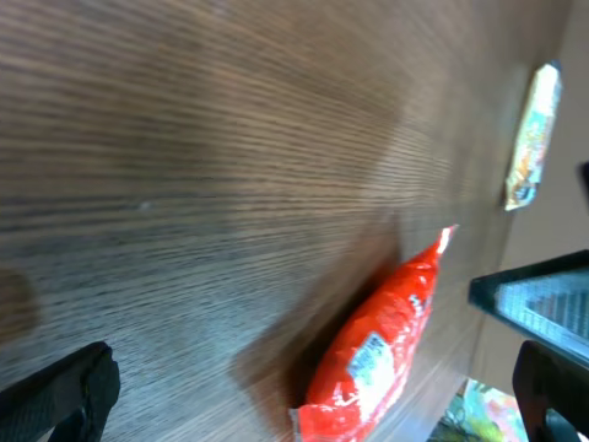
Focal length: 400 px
Camera-to-point x=264, y=36 range? Roughly 13.4 cm
Which of the two, point x=234, y=104 or point x=1, y=76, is further from the camera? Point x=234, y=104
how far away is point x=355, y=323 from the camera in this shot Roughly 21.8 cm
